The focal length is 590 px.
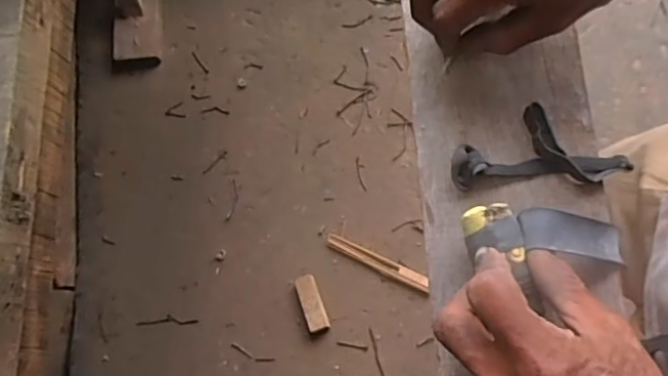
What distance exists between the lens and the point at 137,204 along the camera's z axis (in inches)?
50.27

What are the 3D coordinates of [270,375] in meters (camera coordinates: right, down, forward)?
(-0.122, 0.360, 1.145)

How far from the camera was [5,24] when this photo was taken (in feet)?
1.442

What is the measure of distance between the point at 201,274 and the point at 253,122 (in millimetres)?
340

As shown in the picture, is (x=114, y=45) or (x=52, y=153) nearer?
(x=52, y=153)

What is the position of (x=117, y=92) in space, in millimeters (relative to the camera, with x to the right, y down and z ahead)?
(-485, -213, 1341)

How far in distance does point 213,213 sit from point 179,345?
27.1 cm

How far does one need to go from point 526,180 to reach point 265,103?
976 millimetres

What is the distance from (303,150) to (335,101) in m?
0.127

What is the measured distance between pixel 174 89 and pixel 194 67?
0.068 m

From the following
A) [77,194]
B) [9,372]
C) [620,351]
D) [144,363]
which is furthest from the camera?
[77,194]

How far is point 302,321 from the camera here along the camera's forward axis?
1156 mm

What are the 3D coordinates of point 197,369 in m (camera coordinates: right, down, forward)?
(-0.263, 0.351, 1.160)

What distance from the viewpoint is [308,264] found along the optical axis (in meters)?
1.182

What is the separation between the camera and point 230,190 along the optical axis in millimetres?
1258

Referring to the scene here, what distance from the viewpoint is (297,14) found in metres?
1.331

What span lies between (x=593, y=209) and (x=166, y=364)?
3.288 ft

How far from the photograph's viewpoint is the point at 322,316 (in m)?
1.151

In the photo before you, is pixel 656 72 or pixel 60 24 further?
pixel 656 72

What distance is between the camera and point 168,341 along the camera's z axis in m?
1.183

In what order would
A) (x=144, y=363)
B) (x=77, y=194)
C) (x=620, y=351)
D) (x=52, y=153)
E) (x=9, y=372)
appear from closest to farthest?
1. (x=620, y=351)
2. (x=9, y=372)
3. (x=52, y=153)
4. (x=144, y=363)
5. (x=77, y=194)

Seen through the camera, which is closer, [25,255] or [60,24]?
[25,255]

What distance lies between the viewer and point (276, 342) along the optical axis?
115.8 centimetres
